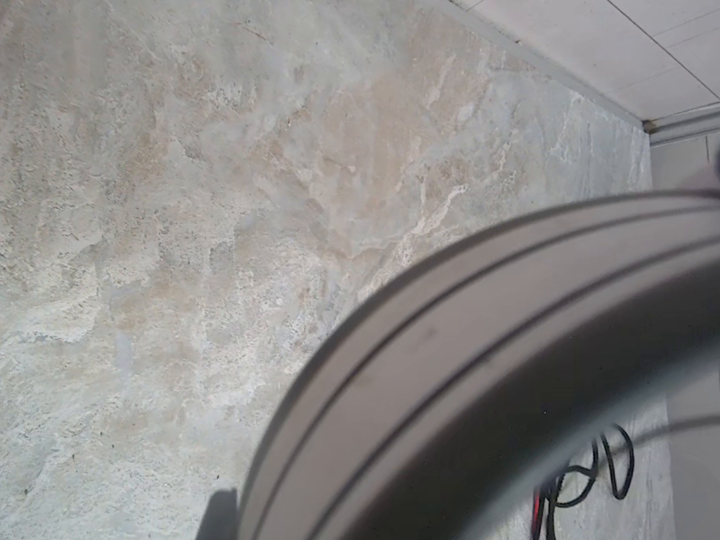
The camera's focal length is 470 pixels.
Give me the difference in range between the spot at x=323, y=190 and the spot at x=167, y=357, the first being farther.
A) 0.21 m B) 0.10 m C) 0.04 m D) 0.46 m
B
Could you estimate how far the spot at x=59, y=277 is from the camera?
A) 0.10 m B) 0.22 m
B
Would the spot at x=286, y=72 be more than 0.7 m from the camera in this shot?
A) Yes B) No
B
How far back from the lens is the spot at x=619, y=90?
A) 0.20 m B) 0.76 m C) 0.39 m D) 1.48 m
B
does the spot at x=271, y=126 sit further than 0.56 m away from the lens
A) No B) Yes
A
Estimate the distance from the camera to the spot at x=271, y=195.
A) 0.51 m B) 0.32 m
B
